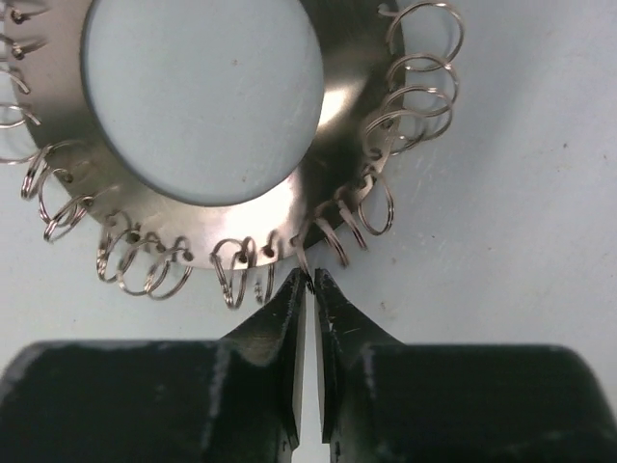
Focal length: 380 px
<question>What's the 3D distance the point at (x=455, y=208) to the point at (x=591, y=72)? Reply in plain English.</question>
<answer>Between the point at (x=455, y=208) and the point at (x=591, y=72), the distance is 6.2 centimeters.</answer>
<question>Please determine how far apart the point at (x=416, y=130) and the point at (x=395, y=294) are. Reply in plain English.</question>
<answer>The 3D distance between the point at (x=416, y=130) and the point at (x=395, y=294) comes to 6.6 centimeters.</answer>
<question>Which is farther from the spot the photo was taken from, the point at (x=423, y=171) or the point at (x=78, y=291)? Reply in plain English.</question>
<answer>Of the point at (x=423, y=171) and the point at (x=78, y=291), the more remote from the camera is the point at (x=78, y=291).</answer>
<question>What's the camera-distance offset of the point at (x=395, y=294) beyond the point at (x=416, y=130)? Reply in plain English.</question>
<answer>Seen from the camera, the point at (x=395, y=294) lies further off than the point at (x=416, y=130) by about 2.2 centimeters.</answer>
